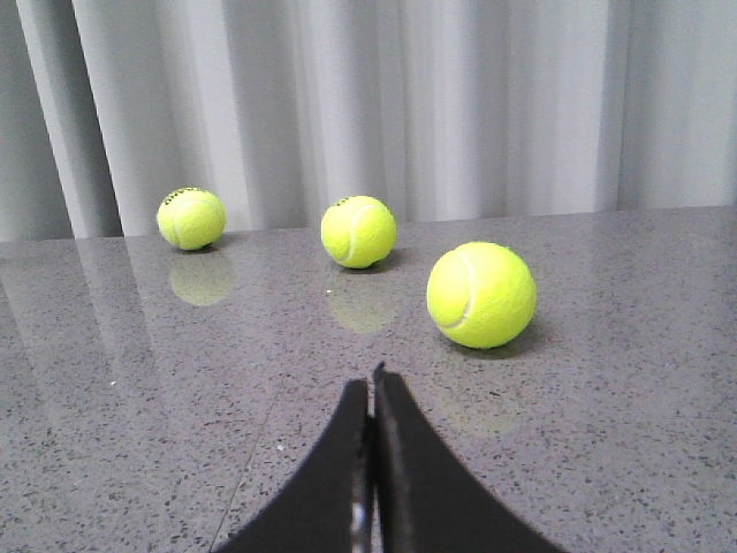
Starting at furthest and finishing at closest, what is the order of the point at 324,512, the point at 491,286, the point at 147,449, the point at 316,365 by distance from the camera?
1. the point at 316,365
2. the point at 491,286
3. the point at 147,449
4. the point at 324,512

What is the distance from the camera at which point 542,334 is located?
0.369 meters

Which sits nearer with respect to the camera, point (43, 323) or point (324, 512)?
point (324, 512)

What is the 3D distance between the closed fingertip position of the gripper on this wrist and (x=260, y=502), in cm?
15.6

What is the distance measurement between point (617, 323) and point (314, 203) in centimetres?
40.6

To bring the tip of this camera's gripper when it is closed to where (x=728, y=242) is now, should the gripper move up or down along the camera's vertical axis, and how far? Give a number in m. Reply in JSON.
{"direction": "up", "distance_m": 0.050}

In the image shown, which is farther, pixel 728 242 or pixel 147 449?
pixel 728 242

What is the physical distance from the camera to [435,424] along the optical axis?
288mm

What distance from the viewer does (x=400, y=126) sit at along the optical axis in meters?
0.656

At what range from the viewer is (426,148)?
2.160 feet

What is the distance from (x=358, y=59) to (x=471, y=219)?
0.215 meters

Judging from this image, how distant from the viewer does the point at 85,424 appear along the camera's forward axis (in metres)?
0.313

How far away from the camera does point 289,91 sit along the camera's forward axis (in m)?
0.653

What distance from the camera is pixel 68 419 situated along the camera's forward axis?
1.043 feet

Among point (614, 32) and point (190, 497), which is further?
point (614, 32)

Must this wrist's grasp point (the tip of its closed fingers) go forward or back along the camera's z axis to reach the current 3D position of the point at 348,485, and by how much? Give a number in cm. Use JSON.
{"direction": "back", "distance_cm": 4.1}

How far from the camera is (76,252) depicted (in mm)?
629

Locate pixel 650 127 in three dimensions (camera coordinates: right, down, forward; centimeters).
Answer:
(31.8, -15.1, 63.8)

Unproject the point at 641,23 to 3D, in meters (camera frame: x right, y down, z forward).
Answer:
(0.293, -0.254, 0.606)

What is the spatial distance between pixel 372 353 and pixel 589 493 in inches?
6.21

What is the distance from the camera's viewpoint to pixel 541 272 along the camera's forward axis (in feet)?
1.547

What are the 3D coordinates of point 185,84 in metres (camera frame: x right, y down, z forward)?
(-0.204, -0.203, 0.650)

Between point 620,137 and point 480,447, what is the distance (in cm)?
49.0

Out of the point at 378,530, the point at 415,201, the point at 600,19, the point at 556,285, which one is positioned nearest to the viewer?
the point at 378,530

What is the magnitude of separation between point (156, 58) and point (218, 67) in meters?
0.085

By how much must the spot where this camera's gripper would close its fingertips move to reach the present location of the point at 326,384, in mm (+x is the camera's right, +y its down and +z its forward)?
(-26, 39, 216)

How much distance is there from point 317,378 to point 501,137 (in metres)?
0.423
